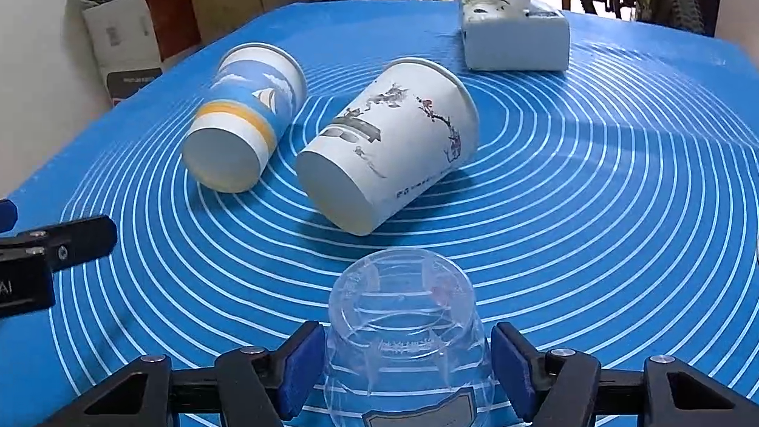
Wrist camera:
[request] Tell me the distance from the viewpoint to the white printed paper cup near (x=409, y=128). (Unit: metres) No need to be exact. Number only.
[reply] 0.21
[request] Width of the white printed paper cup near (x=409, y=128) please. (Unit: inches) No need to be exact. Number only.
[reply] 2
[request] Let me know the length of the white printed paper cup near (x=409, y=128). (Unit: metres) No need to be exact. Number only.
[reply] 0.10
